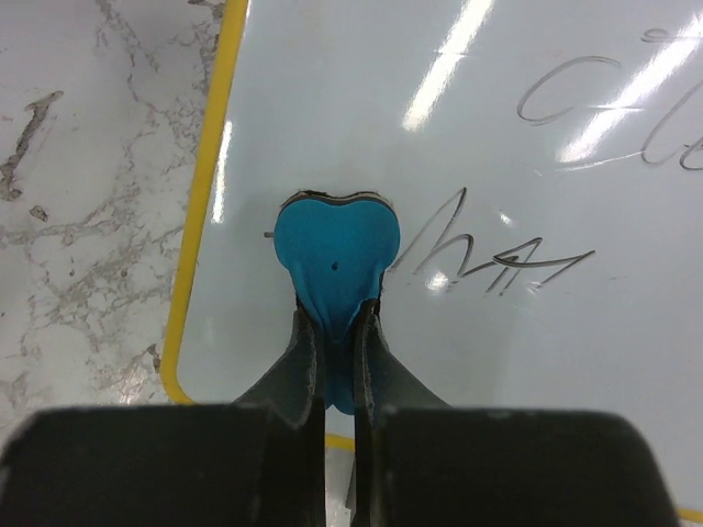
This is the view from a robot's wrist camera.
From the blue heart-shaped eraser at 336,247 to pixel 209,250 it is 0.050 metres.
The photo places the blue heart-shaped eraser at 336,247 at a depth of 0.126 metres.
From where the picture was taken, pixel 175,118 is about 0.228 metres away.
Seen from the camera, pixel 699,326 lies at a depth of 0.155 metres.
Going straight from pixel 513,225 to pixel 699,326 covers 0.082 metres.
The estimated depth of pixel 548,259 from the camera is 0.147 metres.
